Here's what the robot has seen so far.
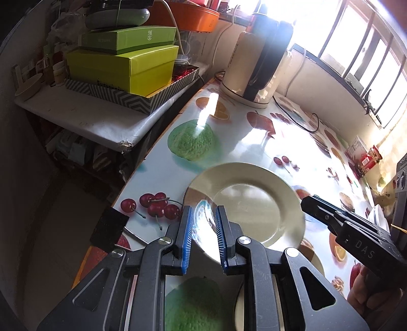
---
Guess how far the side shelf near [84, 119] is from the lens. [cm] 21.9 cm
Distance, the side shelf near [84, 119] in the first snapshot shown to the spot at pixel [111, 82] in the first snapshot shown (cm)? 8.6 cm
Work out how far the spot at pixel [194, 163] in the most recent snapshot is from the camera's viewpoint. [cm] 21.6 cm
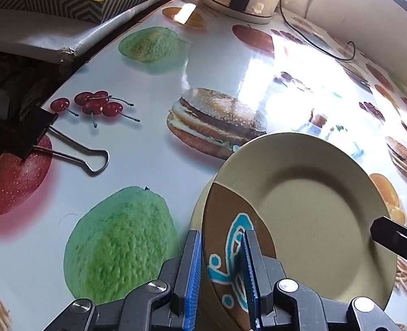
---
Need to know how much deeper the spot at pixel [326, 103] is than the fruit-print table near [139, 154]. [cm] 11.7 cm
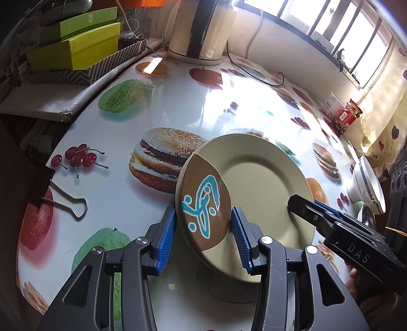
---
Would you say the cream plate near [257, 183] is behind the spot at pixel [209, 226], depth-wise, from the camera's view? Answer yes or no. yes
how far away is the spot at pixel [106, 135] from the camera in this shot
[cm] 16.0 cm
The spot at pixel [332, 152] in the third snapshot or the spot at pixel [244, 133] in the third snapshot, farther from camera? the spot at pixel [332, 152] in the third snapshot
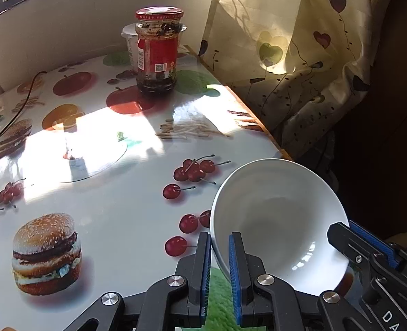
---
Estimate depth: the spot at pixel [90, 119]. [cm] 27.1 cm
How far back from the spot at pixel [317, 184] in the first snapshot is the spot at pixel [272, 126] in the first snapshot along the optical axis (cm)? 6.4 cm
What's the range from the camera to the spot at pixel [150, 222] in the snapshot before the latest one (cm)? 12.9 cm
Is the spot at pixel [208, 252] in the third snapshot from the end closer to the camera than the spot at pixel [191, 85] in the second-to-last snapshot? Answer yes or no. yes
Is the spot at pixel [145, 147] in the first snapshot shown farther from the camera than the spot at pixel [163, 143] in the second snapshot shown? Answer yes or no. yes
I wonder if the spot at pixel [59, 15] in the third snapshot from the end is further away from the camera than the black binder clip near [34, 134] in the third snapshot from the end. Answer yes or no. yes
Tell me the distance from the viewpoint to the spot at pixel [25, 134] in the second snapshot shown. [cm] 16.9 cm
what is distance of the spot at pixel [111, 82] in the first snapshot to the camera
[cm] 22.4 cm
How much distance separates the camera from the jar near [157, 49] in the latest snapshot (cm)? 25.7 cm
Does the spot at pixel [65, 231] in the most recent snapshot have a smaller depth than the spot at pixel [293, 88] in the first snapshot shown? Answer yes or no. yes
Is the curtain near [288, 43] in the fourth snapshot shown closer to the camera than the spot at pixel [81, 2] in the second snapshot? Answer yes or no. no
